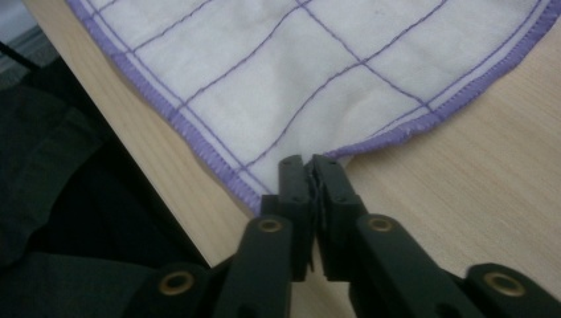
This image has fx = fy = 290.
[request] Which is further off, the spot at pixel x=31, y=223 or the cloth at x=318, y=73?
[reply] spot at pixel x=31, y=223
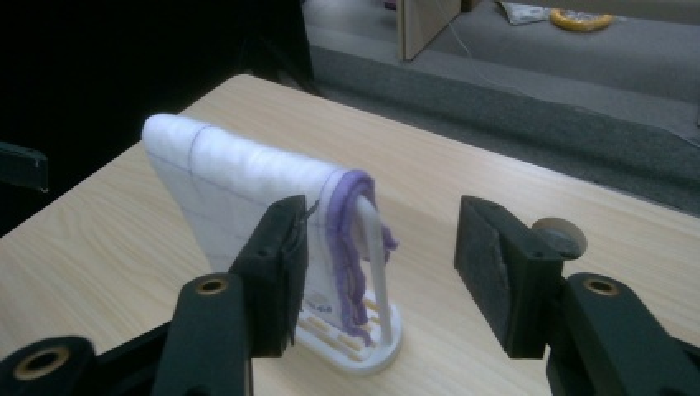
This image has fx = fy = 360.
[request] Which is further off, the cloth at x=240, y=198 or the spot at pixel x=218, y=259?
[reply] spot at pixel x=218, y=259
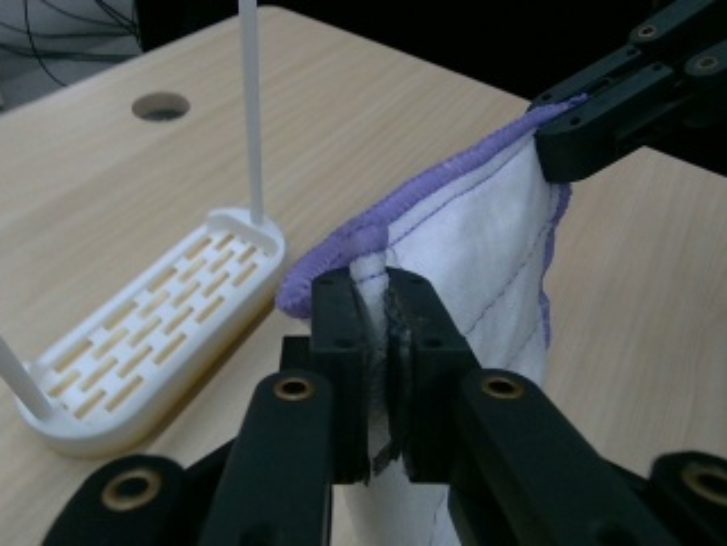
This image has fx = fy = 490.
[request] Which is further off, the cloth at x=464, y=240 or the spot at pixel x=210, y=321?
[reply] spot at pixel x=210, y=321
